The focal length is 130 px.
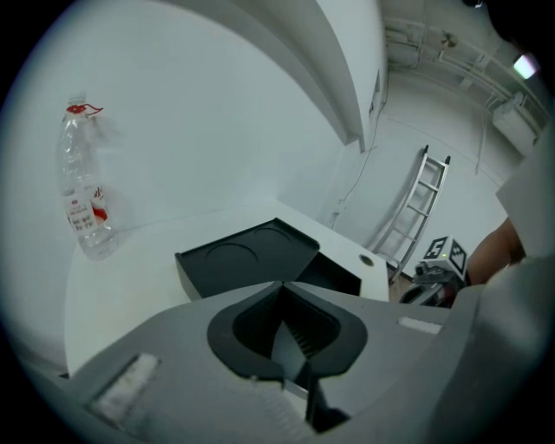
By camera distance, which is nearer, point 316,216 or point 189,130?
point 189,130

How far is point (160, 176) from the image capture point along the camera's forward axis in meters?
0.250

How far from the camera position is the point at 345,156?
1248 millimetres

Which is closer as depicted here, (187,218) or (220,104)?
(220,104)

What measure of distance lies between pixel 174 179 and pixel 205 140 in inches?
5.20

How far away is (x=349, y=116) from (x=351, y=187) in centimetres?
117.2

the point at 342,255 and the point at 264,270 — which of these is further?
the point at 342,255

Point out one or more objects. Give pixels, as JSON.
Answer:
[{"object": "ladder", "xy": [415, 209]}]

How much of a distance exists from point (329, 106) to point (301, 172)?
453 mm

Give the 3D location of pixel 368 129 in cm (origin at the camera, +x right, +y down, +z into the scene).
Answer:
(89.4, -91.8, 100.3)

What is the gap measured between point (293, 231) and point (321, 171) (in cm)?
86.2

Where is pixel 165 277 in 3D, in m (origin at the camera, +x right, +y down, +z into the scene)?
(-0.209, 0.105, 0.185)

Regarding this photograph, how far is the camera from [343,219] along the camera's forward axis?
1944 millimetres

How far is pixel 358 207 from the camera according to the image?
5.890 feet

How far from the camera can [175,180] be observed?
0.287 m

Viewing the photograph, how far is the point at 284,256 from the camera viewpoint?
233 mm

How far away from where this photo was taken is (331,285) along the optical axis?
0.914 feet

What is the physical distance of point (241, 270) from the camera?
18.0 cm
